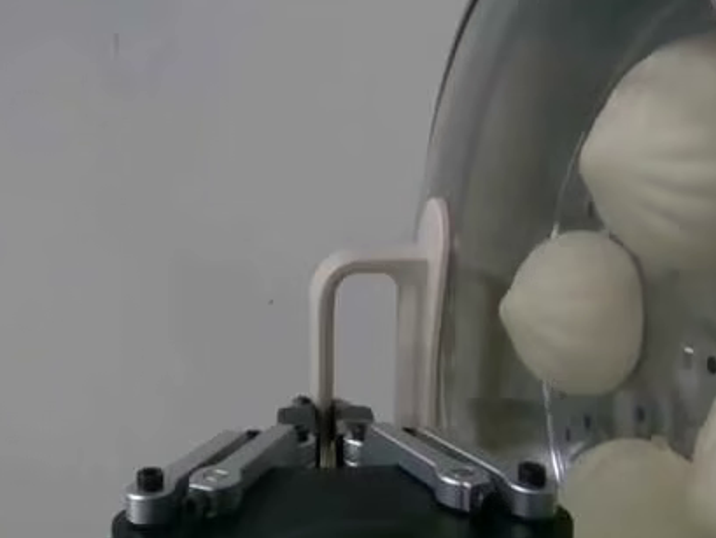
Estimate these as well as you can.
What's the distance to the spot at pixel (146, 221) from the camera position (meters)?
That's 0.493 m.
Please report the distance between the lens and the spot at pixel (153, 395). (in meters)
0.530 m, roughly.
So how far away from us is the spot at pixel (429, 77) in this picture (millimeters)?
Maybe 495 mm.
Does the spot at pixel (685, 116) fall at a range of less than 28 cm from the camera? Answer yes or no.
yes
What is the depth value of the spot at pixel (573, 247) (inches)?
About 10.8 in from the camera.
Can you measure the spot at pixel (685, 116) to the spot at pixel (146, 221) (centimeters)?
It's about 42.1 cm.
